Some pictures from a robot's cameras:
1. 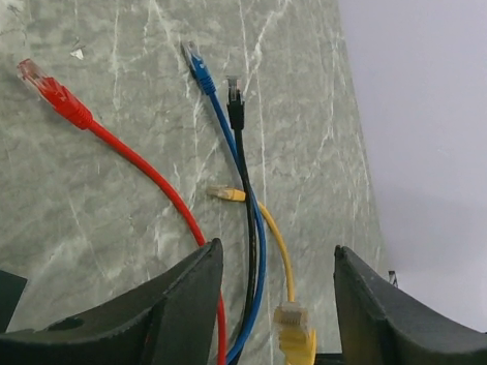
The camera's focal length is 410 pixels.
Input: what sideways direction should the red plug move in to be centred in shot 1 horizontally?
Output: right
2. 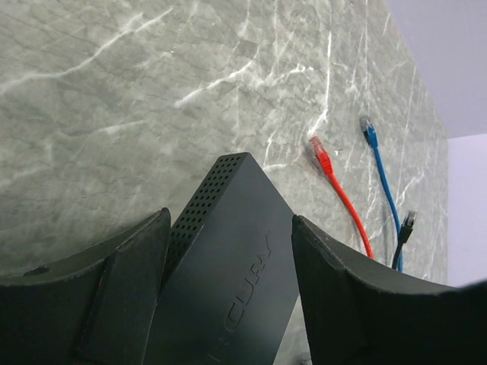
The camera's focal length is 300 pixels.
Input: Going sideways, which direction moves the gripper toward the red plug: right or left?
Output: right
